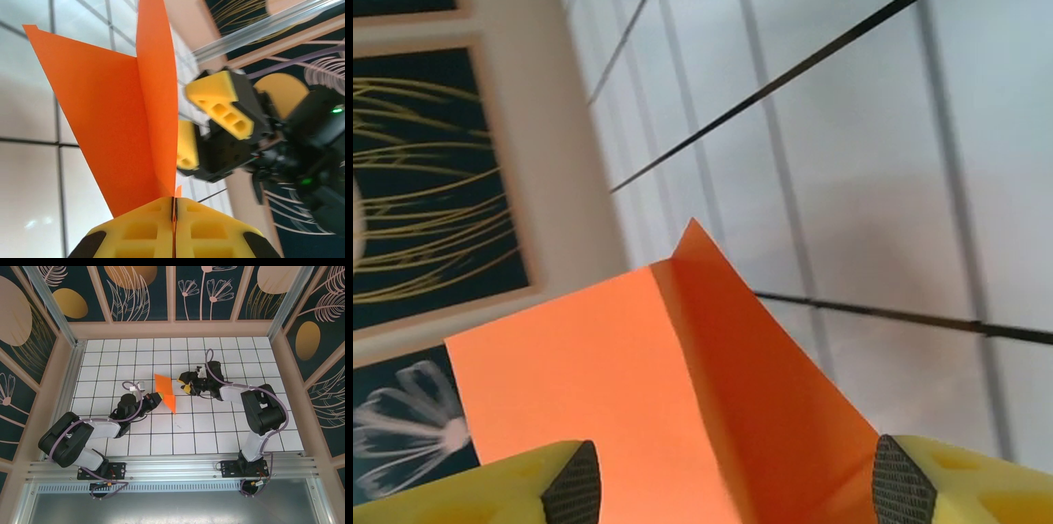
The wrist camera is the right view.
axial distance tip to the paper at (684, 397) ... 5.5 centimetres
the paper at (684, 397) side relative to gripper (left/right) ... Left
